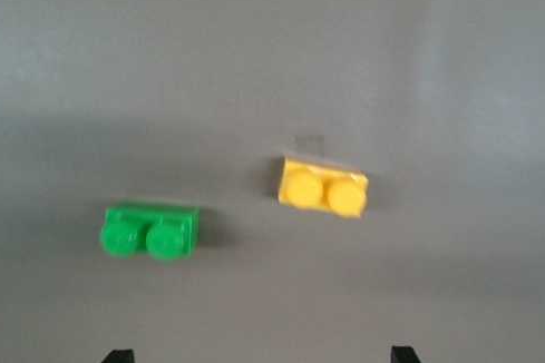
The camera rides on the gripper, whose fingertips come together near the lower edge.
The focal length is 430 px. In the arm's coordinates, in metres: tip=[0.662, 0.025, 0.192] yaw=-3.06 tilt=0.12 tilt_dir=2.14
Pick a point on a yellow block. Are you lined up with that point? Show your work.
Yellow block: pixel (312, 187)
Spot straight below the gripper: (266, 222)
Offset right in the image ≈ 0.035 m
Offset up in the image ≈ 0.036 m
Image right, in the arm's axes = (cos(yaw), sin(yaw)) = (cos(-3.06), sin(-3.06)) = (-0.997, -0.082)
Image up, in the arm's axes = (-sin(yaw), cos(yaw)) = (0.082, -0.997)
Move = offset right × image right + offset up × image up = 0.035 × (-0.997, -0.082) + 0.036 × (0.082, -0.997) = (-0.032, -0.039) m
New position = tip + move = (0.662, 0.025) + (-0.032, -0.039) = (0.630, -0.014) m
Length of the move = √((-0.032)² + (-0.039)²) = 0.050 m
Lined up (within 0.02 m)? 0.050 ≥ 0.02, so no
